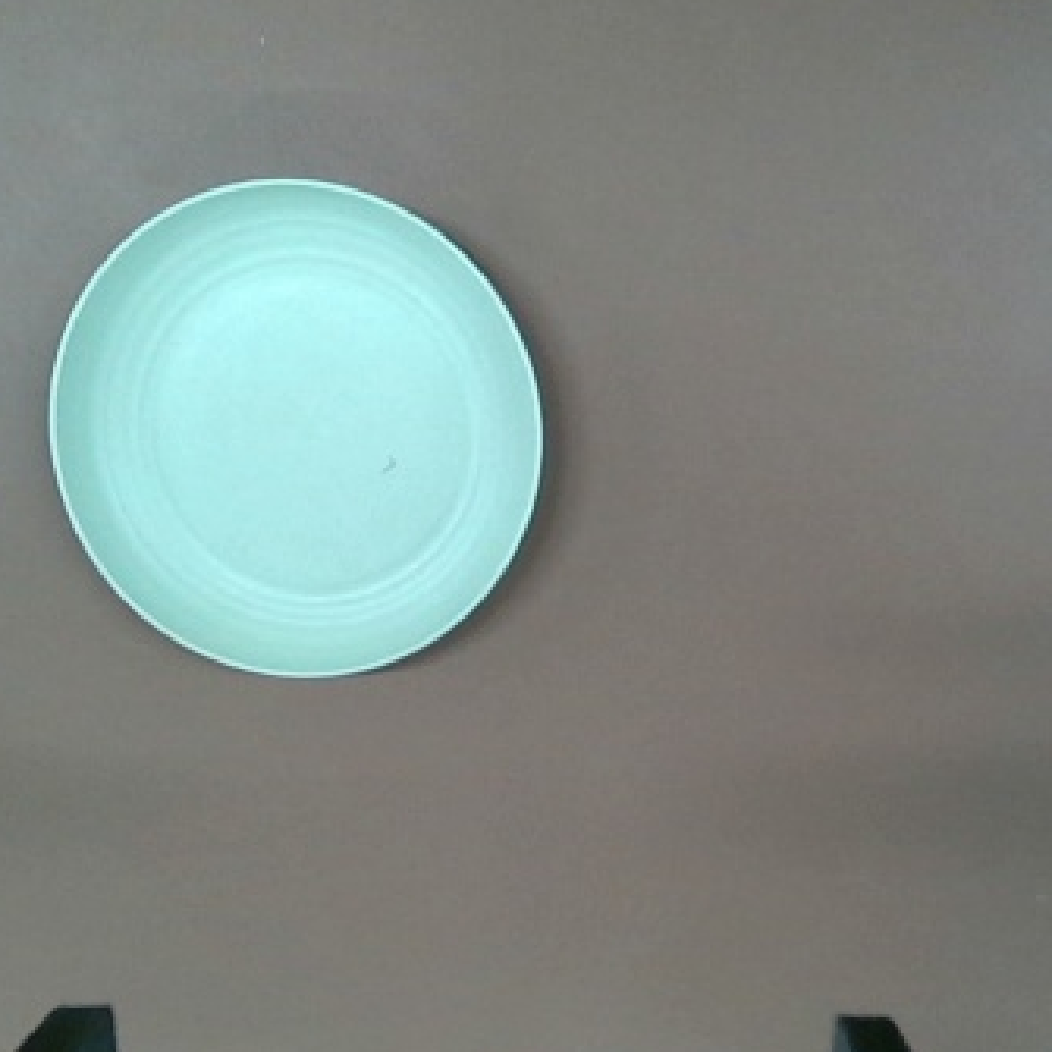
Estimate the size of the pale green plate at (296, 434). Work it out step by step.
Physical span ≈ 22.5 cm
Opposite edges: (116, 250), (472, 605)
Span in pixels = √((472 - 116)² + (605 - 250)²) = 503 px
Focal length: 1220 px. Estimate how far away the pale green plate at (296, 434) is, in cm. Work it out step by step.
Depth = focal length × physical span / span in pixels = 1220 × 22.5 / 503 = 54.6 cm
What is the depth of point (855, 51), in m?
0.536
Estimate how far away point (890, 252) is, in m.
0.551
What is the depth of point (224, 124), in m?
0.552
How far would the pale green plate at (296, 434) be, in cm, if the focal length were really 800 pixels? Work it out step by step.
Depth = focal length × physical span / span in pixels = 800 × 22.5 / 503 = 35.8 cm
